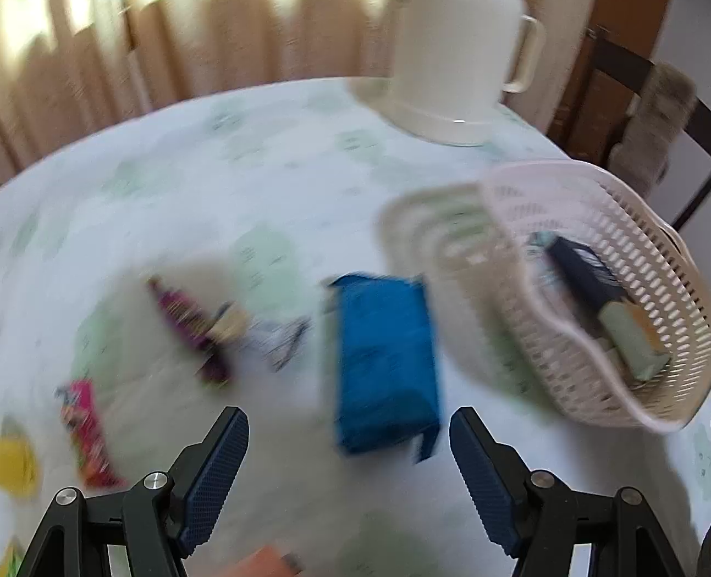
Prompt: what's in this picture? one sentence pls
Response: A two-fingered black gripper is over a table with some small wrapped items, a plastic basket and a white jug on it.

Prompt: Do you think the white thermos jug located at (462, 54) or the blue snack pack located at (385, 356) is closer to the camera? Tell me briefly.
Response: That would be the blue snack pack.

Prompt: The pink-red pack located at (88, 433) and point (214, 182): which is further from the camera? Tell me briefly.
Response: Probably point (214, 182).

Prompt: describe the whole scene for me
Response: It's an indoor scene looking across a table with a pale, green-patterned cloth, with curtains behind it and a dark chair frame off to the right. Several colourful wrapped items are scattered on the cloth, and a perforated basket on the right has a few things in it. Black gripper fingers come in from the bottom edge.

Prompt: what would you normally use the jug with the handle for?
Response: Holding and pouring drinks.

